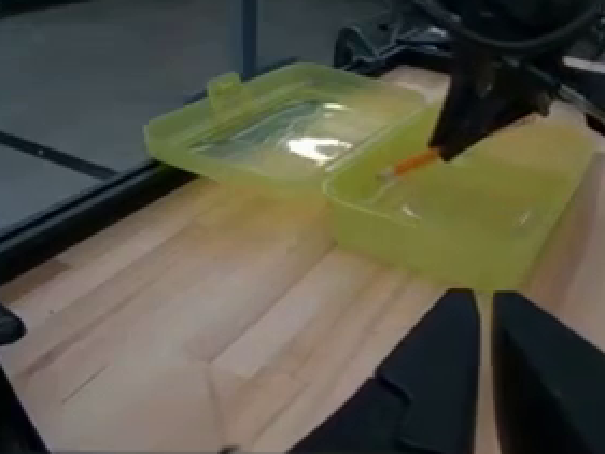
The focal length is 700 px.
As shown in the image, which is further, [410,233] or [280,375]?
[410,233]

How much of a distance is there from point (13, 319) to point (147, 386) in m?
0.065

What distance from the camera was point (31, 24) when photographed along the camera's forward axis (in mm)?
3726

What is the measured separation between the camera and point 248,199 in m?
0.499

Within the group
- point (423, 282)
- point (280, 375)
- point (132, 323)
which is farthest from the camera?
point (423, 282)

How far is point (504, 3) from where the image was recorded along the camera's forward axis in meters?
0.396

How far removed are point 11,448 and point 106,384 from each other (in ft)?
0.178

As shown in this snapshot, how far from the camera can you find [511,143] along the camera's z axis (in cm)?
56.7

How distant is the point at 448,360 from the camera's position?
78 millimetres

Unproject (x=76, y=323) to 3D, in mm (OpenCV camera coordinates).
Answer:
(-111, 49, 377)

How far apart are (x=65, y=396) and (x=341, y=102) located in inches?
15.16

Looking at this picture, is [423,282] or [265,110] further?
[265,110]

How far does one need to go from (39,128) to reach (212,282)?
7.871ft

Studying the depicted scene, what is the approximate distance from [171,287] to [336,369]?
0.112 meters

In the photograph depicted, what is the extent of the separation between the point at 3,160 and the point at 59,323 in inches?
86.24

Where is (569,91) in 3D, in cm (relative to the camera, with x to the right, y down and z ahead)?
(16.4, -8.4, 40.6)

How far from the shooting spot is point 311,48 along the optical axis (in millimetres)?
3315

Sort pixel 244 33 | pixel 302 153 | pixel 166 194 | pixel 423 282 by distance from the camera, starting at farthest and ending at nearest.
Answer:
pixel 244 33 → pixel 302 153 → pixel 166 194 → pixel 423 282

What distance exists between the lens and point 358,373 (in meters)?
0.346

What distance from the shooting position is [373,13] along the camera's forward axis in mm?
3938

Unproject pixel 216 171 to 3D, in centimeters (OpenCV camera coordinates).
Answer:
(-5.5, -3.8, 48.2)

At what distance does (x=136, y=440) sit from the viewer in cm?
31.0

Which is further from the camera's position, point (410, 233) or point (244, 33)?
point (244, 33)
